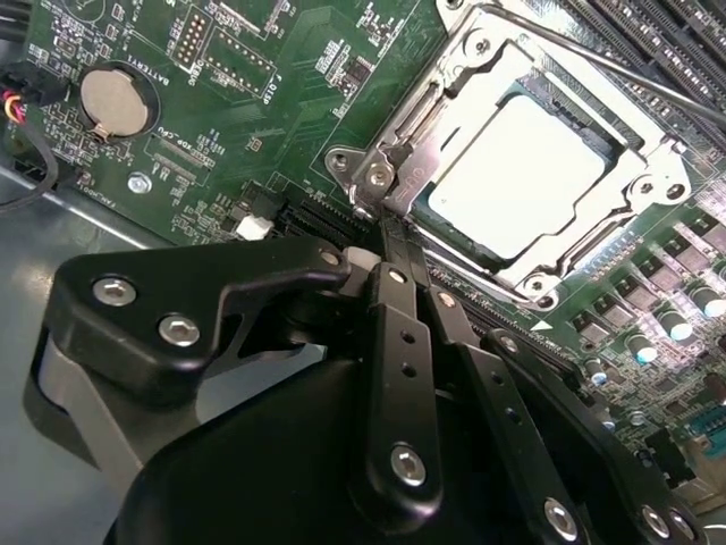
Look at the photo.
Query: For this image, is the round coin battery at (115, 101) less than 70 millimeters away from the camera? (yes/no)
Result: no
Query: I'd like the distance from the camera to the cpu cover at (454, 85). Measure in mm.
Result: About 126 millimeters from the camera.
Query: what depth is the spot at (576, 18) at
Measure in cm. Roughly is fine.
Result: Somewhere near 12 centimeters.
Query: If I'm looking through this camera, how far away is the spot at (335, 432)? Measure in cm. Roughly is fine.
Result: Roughly 7 centimeters.
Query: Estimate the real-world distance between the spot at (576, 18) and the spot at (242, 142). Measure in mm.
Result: About 102 millimeters, straight-line.
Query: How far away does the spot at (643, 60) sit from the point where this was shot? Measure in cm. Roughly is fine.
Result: Looks like 12 centimeters.
